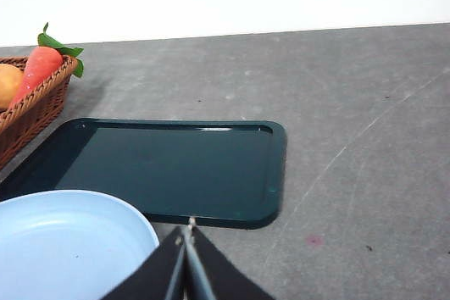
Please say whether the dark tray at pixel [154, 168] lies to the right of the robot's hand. No.
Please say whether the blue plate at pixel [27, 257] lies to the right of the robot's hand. No.
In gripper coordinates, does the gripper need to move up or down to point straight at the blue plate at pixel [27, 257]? Down.
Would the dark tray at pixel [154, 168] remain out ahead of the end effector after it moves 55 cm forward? No.
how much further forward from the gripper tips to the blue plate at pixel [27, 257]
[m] Approx. 0.147 m.
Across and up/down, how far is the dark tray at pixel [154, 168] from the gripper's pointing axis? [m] Left: 0.031 m, then down: 0.071 m.
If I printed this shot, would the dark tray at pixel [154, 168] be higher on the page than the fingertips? Yes.
